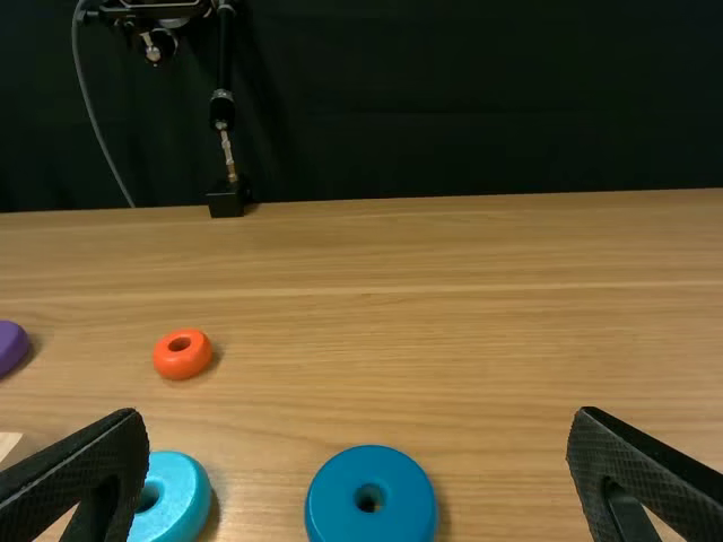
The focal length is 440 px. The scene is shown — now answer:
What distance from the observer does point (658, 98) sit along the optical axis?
1.976 feet

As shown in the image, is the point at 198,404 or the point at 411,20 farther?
the point at 411,20

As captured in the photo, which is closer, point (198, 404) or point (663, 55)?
point (198, 404)

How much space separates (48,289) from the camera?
1.516 feet

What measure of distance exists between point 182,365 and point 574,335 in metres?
0.30

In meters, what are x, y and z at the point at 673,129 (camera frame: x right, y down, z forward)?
(0.456, -0.206, 0.619)

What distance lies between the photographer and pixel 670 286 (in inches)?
15.49

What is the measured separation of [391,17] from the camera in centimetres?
59.3

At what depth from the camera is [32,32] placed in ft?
2.08

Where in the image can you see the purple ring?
(10,346)

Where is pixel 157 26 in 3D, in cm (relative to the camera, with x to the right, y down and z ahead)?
(-21.7, -27.3, 48.0)

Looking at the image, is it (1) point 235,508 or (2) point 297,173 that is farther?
(2) point 297,173

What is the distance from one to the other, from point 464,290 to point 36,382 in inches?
14.36

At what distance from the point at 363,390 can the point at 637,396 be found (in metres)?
0.18

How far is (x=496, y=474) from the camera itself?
24.9cm

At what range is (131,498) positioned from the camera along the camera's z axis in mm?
90

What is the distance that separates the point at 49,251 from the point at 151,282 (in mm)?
192

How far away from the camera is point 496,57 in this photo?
60.1 cm
